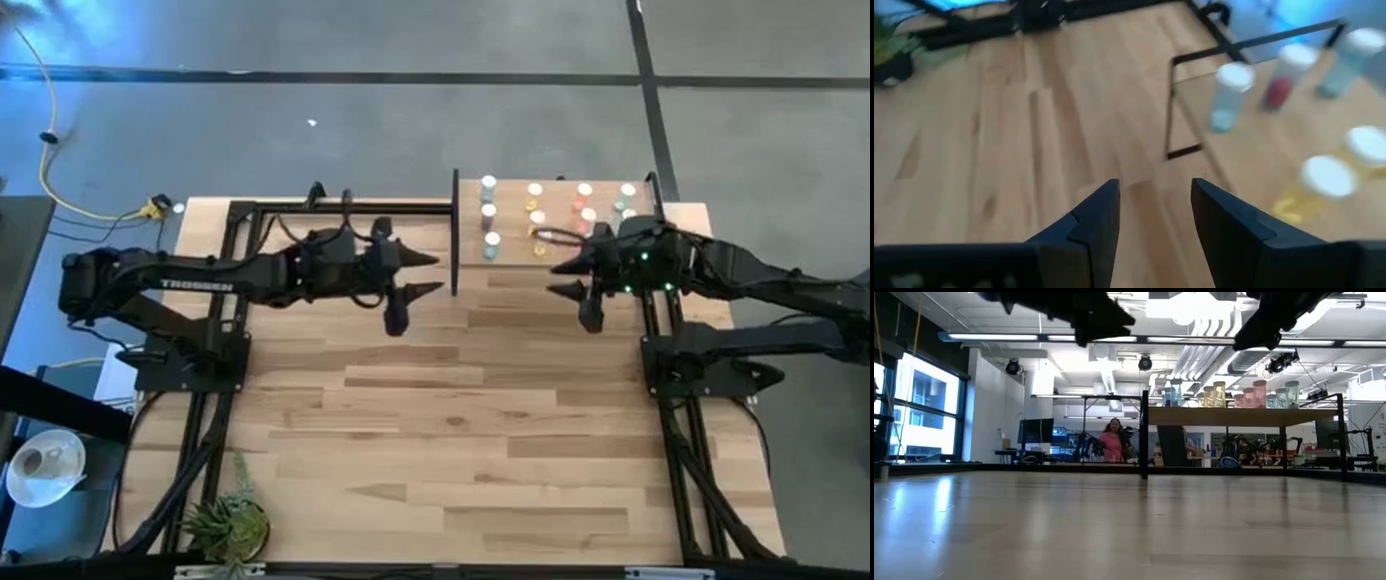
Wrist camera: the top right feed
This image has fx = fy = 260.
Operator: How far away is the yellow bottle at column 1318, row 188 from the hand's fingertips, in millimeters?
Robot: About 98 millimeters
